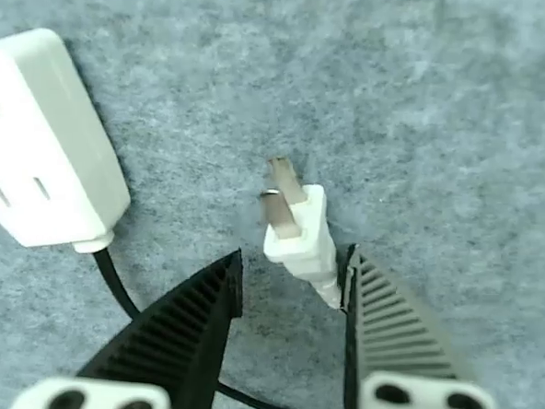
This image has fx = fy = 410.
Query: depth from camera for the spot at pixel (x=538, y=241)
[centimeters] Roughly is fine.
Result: 12 cm, roughly.
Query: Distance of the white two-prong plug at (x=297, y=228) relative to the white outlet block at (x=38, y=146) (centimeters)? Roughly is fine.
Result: Looks like 6 cm.
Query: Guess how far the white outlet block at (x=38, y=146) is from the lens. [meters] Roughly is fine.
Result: The depth is 0.09 m.
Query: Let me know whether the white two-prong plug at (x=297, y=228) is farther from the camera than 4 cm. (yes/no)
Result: Yes.
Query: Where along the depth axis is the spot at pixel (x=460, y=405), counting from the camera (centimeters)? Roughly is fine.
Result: It's about 7 cm away.
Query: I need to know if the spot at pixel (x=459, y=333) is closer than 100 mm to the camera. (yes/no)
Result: No.
